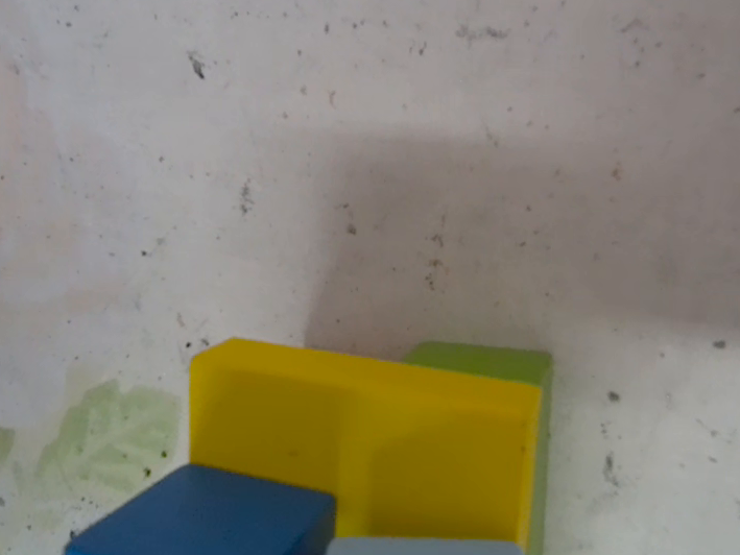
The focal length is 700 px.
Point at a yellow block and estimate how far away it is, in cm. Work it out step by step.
Position in the image: (414, 442)
Edge pixels: (190, 422), (533, 473)
Size in pixels = √((533 − 190)² + (473 − 422)²) = 347 px
Real size ≈ 6.0 cm
Distance from the camera = focal length × real size / size in pixels = 700 × 6.0 / 347 = 12.1 cm
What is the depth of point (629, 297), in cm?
14.3
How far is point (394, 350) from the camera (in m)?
0.160
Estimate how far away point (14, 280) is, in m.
0.189
